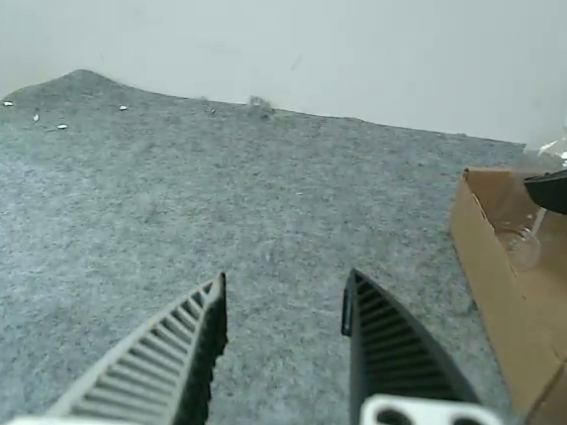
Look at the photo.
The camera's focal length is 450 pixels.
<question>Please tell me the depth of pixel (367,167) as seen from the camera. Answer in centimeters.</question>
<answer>44.9 centimeters.</answer>
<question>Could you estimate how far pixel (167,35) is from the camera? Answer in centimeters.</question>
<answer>57.7 centimeters.</answer>
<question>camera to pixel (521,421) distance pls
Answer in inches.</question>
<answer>9.0 inches.</answer>
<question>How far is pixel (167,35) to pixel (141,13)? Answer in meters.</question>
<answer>0.040 meters.</answer>
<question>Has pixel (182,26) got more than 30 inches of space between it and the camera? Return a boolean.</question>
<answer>False</answer>
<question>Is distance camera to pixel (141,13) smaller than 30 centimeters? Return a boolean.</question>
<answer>False</answer>
